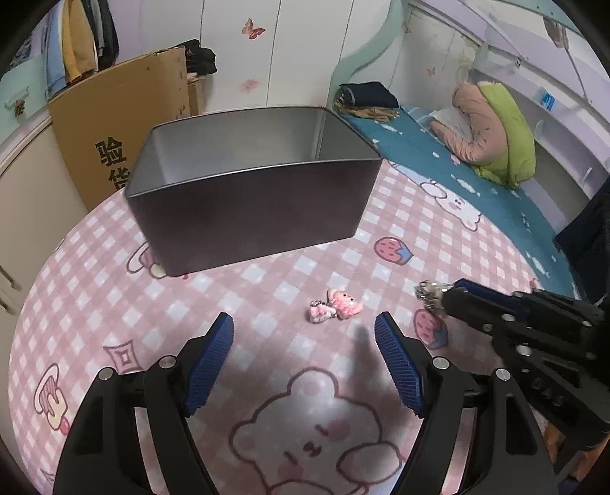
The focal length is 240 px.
Looking from the camera, how much further away is pixel (372, 119) than pixel (329, 186)?
(1) 39.7 inches
(2) 69.5 inches
(3) 121.7 inches
(4) 213.0 inches
(1)
Is pixel (475, 206) located more distant from the camera compared to pixel (395, 441)?
(1) No
(2) Yes
(2)
What is the depth value of pixel (325, 86)?
(1) 82.6 inches
(2) 46.8 inches
(2)
In this picture, how far from the camera is pixel (448, 231)?
(1) 15.7 inches
(2) 7.9 inches
(2)
does the camera sit more than 3 inches from pixel (389, 240)
(1) No
(2) Yes
(2)
